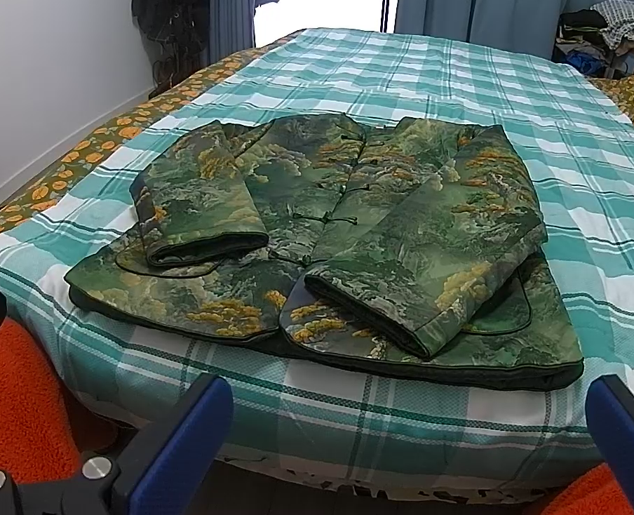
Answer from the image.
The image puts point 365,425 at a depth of 38 cm.
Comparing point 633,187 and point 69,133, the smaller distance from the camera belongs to point 633,187.
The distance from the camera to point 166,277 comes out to 47 cm.
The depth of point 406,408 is 38 cm.
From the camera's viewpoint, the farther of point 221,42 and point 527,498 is point 221,42.
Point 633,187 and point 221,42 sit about 286 cm from each other.
